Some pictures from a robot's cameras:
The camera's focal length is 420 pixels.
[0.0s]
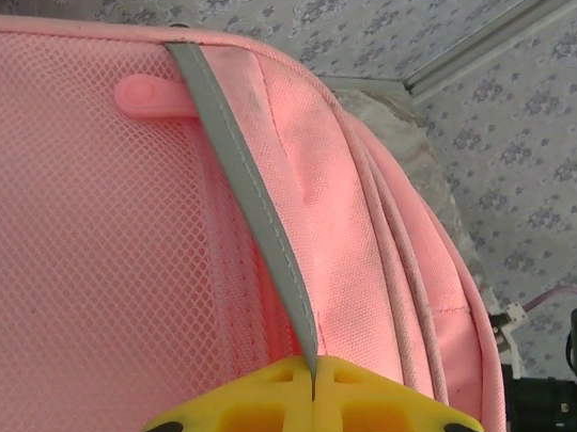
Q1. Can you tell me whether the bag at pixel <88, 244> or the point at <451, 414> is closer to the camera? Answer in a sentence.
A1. Of the two, the bag at pixel <88, 244> and the point at <451, 414>, the one nearest the camera is the point at <451, 414>.

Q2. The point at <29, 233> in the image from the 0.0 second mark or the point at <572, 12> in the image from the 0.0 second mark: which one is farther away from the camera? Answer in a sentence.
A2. Of the two, the point at <29, 233> in the image from the 0.0 second mark and the point at <572, 12> in the image from the 0.0 second mark, the farther is the point at <572, 12> in the image from the 0.0 second mark.

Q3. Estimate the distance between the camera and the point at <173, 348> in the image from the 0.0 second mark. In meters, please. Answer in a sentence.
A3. Seen from the camera, the point at <173, 348> in the image from the 0.0 second mark lies at a depth of 0.115 m.

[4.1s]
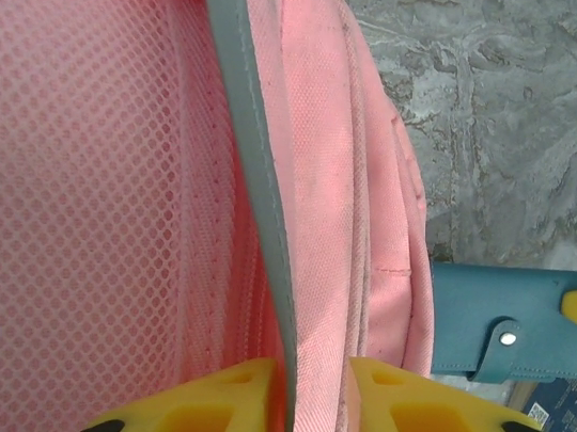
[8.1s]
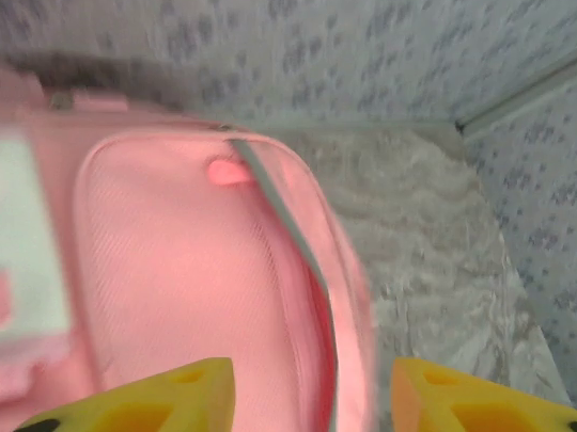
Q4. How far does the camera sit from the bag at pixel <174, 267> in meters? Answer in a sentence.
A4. The range from the camera to the bag at pixel <174, 267> is 0.226 m.

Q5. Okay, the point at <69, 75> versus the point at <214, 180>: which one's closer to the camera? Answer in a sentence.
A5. Between the point at <214, 180> and the point at <69, 75>, the nearer to the camera turns out to be the point at <214, 180>.

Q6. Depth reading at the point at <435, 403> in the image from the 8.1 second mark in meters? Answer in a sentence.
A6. Relative to the camera, the point at <435, 403> in the image from the 8.1 second mark sits at a depth of 0.067 m.

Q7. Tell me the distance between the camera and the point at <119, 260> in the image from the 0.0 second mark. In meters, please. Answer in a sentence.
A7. The depth of the point at <119, 260> in the image from the 0.0 second mark is 0.115 m.

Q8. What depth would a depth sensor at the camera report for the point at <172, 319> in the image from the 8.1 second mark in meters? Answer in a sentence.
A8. From where the picture was taken, the point at <172, 319> in the image from the 8.1 second mark is about 0.217 m away.

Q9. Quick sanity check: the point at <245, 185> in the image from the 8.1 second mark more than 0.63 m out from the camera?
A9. nope

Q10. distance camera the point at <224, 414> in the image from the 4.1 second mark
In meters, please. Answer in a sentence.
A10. Measured from the camera, the point at <224, 414> in the image from the 4.1 second mark is 0.070 m away.

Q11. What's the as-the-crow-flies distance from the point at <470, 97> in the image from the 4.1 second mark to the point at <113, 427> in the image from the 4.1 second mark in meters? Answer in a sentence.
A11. The actual distance between the point at <470, 97> in the image from the 4.1 second mark and the point at <113, 427> in the image from the 4.1 second mark is close to 0.327 m.

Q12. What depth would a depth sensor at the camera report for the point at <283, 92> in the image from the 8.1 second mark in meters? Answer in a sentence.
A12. In camera coordinates, the point at <283, 92> in the image from the 8.1 second mark has a depth of 0.464 m.

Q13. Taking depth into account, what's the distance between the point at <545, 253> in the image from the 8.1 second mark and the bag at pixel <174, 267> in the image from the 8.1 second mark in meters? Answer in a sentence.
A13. From the point at <545, 253> in the image from the 8.1 second mark to the bag at pixel <174, 267> in the image from the 8.1 second mark it is 0.714 m.

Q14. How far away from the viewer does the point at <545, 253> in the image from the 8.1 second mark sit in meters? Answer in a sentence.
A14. In camera coordinates, the point at <545, 253> in the image from the 8.1 second mark has a depth of 0.718 m.

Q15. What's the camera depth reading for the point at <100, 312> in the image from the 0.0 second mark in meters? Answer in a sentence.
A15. The distance from the camera to the point at <100, 312> in the image from the 0.0 second mark is 0.112 m.

